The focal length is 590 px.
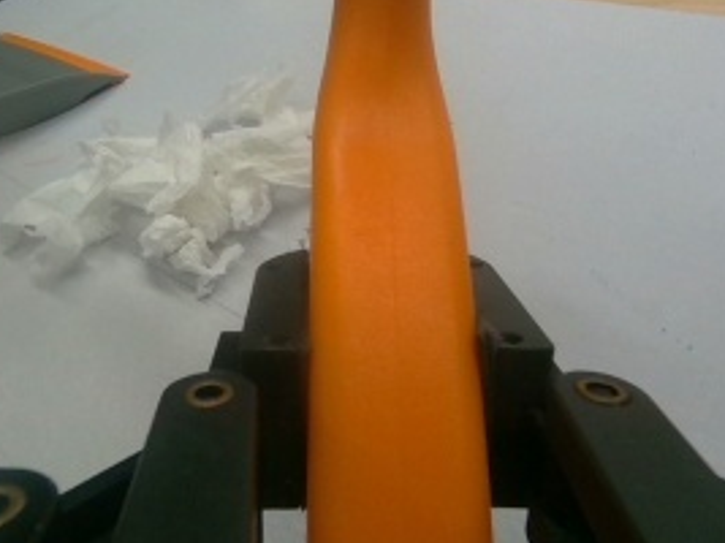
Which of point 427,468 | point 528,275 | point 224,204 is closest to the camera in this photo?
point 427,468

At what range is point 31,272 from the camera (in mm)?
264

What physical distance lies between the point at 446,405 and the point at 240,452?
2.7 centimetres

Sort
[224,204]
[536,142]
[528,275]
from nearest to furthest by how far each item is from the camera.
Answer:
[528,275], [224,204], [536,142]

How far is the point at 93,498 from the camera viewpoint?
0.205 ft

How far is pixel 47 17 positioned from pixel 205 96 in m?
0.24

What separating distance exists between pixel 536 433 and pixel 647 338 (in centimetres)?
14.5

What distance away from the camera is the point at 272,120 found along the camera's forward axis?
0.30 meters

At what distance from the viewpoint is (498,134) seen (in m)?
0.29

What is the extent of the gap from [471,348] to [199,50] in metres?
0.38

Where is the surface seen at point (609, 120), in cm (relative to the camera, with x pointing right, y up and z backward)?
(11.7, 7.2, -28.8)

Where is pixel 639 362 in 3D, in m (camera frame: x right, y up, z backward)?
(0.089, -0.029, -0.198)

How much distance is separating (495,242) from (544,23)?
0.19 m

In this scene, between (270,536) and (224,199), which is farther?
(224,199)

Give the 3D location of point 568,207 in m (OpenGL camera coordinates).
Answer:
(0.085, 0.026, -0.251)

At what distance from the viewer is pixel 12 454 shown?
19.9cm

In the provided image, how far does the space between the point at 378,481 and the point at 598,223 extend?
0.661 feet

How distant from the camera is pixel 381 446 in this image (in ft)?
0.23

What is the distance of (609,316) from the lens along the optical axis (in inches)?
8.35

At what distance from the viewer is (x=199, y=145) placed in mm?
254

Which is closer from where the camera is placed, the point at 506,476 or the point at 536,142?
the point at 506,476

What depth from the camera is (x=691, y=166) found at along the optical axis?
25.9cm

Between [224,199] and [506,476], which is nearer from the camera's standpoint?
[506,476]
